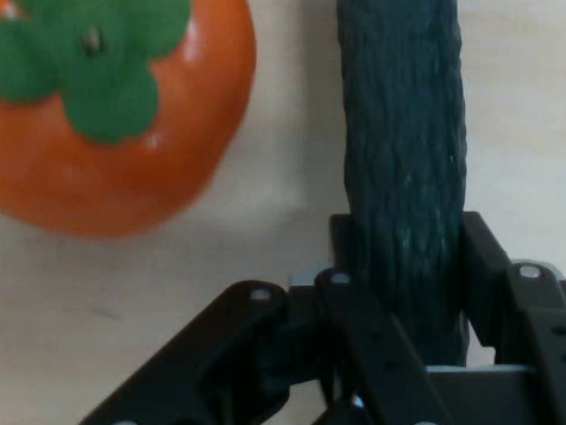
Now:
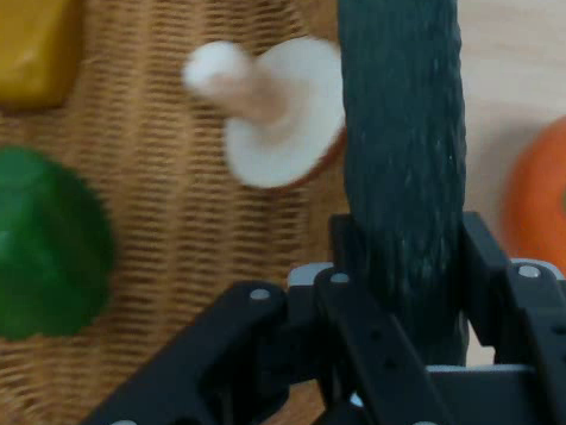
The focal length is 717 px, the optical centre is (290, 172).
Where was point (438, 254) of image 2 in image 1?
moved
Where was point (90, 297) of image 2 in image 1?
out of view
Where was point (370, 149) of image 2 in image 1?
moved
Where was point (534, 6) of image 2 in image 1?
out of view
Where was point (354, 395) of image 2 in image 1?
on the gripper
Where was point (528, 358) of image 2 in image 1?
on the gripper
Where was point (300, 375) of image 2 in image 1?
on the gripper
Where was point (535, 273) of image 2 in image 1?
on the gripper
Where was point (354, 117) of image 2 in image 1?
moved
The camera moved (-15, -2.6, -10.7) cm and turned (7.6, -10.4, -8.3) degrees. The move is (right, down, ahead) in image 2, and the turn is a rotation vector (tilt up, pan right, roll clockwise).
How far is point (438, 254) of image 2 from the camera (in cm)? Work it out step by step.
Same point in image 1: it moved, so can't triangulate
Depth ~ 17.5 cm
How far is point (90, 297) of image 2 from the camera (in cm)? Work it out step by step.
Same point in image 1: out of view, so can't triangulate
Depth ~ 31.6 cm
